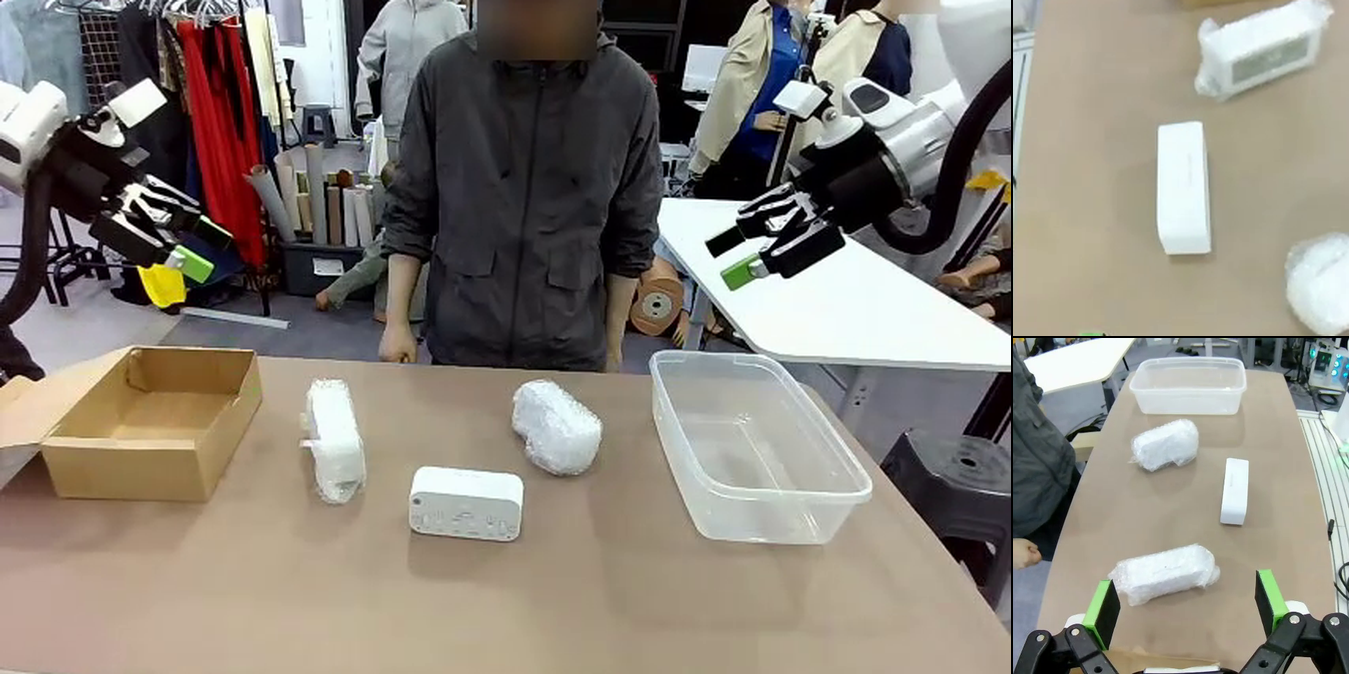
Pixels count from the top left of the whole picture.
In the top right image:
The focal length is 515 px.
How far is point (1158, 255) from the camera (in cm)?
54.7
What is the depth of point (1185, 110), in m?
0.642
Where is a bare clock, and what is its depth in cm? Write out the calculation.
Location: (1185, 186)
Opposite edges: (1179, 123), (1185, 254)
Size in pixels = sqrt((1185 - 1179)^2 + (254 - 123)^2) = 131 px
Actual size ≈ 13.9 cm
Distance from the camera = focal length * actual size / size in pixels = 515 * 13.9 / 131 = 54.6 cm
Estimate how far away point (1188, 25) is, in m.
0.717
